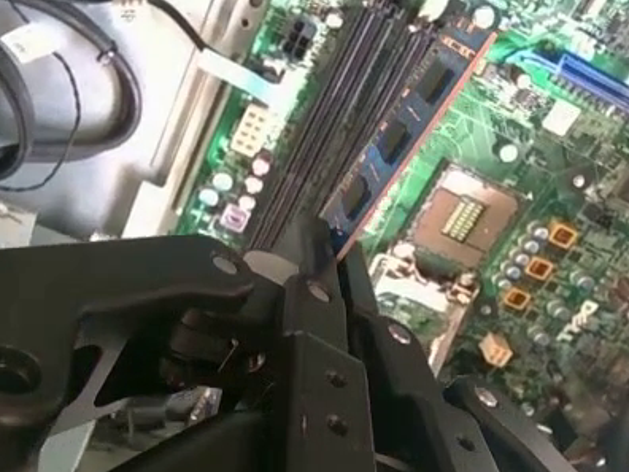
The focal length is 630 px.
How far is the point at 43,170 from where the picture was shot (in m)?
0.289

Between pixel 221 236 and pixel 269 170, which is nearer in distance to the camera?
pixel 269 170

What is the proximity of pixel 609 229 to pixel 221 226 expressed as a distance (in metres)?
0.180

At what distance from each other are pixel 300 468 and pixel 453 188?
0.229 m

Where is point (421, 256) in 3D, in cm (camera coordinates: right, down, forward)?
(5.1, 1.0, 29.9)

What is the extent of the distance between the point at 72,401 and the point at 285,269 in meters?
0.053

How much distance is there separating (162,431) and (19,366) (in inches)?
11.94

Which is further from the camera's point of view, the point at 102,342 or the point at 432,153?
the point at 432,153

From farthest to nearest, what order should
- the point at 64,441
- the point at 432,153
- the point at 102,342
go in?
the point at 432,153, the point at 64,441, the point at 102,342

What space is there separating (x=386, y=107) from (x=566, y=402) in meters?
0.188

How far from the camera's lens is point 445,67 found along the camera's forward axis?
0.140 m

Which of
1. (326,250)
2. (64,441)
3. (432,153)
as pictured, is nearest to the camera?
(326,250)

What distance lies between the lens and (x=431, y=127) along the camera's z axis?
136 millimetres

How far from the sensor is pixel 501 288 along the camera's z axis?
0.306 m

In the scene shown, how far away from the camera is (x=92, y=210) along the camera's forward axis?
0.300 meters

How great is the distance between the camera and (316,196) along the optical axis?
27.9 centimetres

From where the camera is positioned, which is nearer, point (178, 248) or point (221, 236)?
point (178, 248)

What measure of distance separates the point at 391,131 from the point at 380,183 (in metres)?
0.014

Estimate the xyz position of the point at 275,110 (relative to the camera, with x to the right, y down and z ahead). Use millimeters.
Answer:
(-16, -51, 259)

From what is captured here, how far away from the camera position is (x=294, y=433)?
0.247ft

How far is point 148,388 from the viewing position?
101 mm

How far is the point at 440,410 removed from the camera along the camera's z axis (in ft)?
0.310

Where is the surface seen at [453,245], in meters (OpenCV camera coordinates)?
(0.065, 0.005, 0.296)
